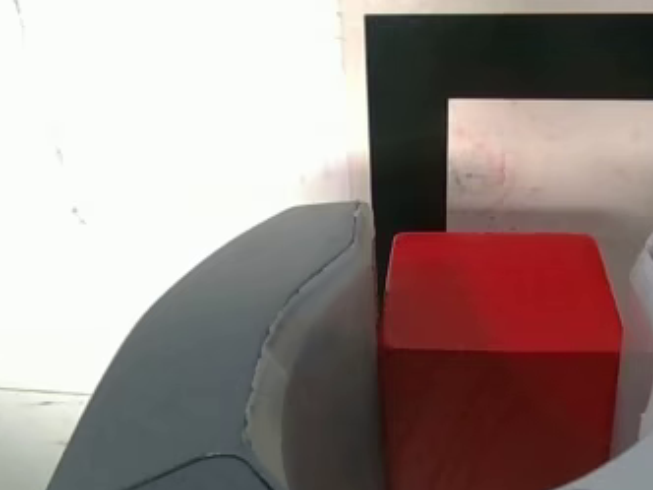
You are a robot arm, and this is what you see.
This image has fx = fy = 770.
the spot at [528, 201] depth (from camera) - 0.18 metres
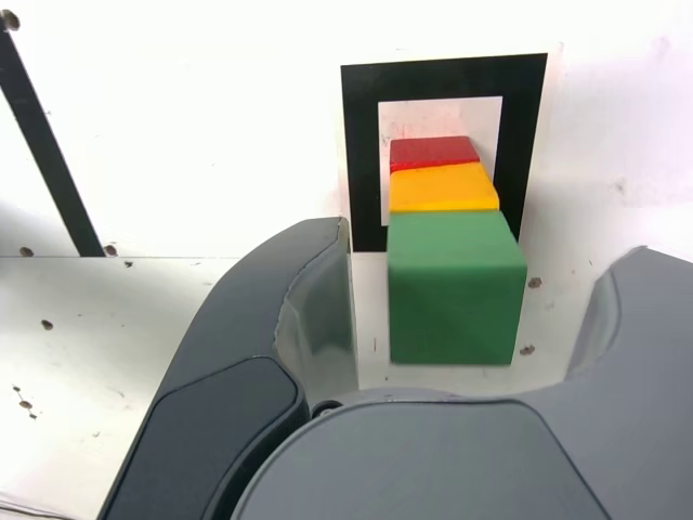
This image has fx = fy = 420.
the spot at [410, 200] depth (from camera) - 0.16 metres
